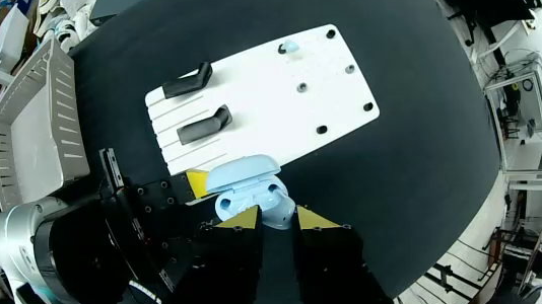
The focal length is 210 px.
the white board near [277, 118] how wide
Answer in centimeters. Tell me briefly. Probably around 15.8 cm.
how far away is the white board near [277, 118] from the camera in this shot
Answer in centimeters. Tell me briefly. It's 27.0 cm away.
